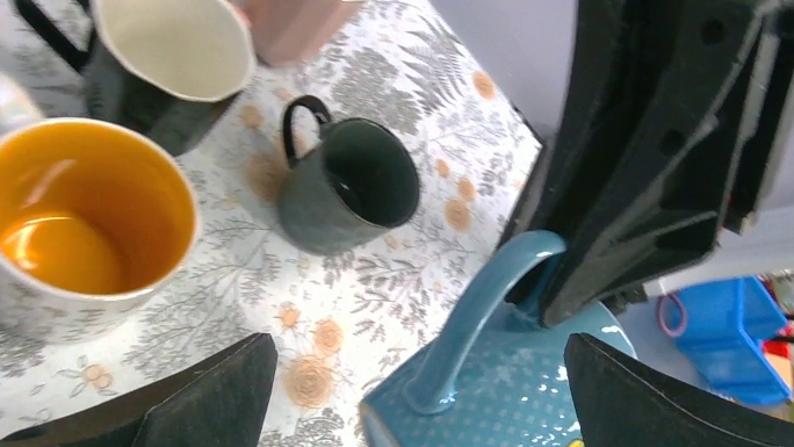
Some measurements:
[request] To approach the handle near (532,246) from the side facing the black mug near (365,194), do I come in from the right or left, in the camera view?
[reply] left
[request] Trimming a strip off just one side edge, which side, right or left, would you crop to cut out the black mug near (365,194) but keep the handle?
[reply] left
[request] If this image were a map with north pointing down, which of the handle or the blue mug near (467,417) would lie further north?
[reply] the blue mug
